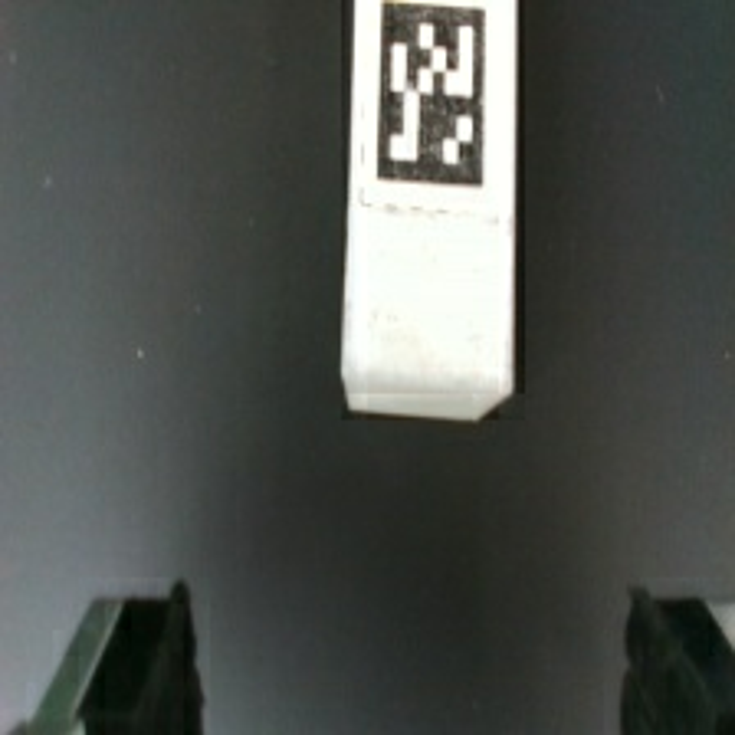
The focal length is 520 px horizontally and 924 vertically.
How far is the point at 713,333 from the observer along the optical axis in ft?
0.407

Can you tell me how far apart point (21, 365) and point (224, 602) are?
2.28 inches

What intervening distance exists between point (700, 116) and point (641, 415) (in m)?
0.046

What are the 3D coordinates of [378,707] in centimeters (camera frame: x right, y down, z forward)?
(0.1, 4.3, 11.6)

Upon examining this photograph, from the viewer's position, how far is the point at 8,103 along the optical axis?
0.128m

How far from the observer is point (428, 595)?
11.8 cm

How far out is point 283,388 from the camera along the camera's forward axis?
0.122m

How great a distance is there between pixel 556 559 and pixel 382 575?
1.57 inches

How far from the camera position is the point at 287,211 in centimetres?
12.6

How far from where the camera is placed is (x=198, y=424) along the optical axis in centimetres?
12.1

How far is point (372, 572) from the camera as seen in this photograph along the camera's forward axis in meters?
0.119

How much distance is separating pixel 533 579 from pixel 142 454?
0.091 metres

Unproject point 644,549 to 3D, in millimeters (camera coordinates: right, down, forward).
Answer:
(62, 24, 119)

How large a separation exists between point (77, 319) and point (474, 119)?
0.095 meters

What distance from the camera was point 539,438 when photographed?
0.399 ft

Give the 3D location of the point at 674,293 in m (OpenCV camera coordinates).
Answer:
(0.072, -0.009, 0.125)

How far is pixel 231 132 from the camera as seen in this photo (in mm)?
128

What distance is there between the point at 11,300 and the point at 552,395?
5.09 inches
